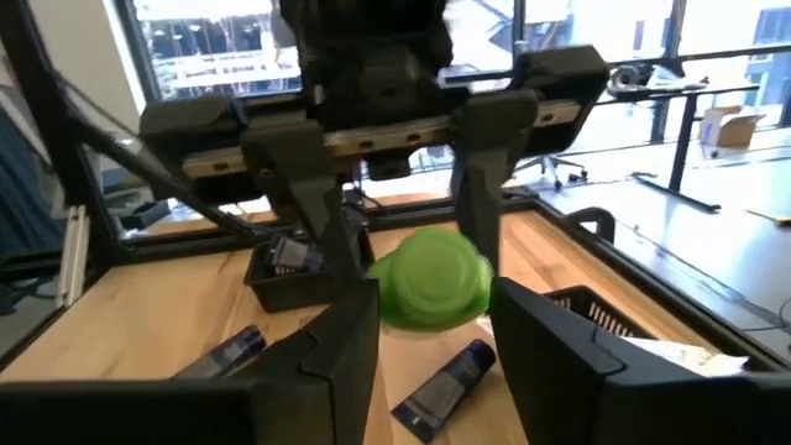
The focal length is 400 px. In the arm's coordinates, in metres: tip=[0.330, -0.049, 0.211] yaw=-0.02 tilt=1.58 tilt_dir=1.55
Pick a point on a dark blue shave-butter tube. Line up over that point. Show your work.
Dark blue shave-butter tube: at (424, 412)
Spot straight below the gripper: (442, 290)
Gap right in the image: about -0.010 m
Gap up in the image: about 0.161 m, after correcting for the viewing angle (in raw pixels, the point is below the landing spot)
Image right, in the arm's axes = (cos(yaw), sin(yaw)) = (cos(-0.02), sin(-0.02)) = (1.000, -0.020)
Image up, in the arm's axes = (-sin(yaw), cos(yaw)) = (0.020, 1.000)
Move = gap right * image right + gap up * image up = -0.010 * (1.000, -0.020) + 0.161 * (0.020, 1.000) = (-0.007, 0.161) m
Target = tip + move = (0.330, -0.049) + (-0.007, 0.161) = (0.323, 0.112) m
Length of the move = sqrt((-0.007)^2 + 0.161^2) = 0.161 m
Lined up before the move (within 0.02 m)? 0.161 >= 0.02, so no
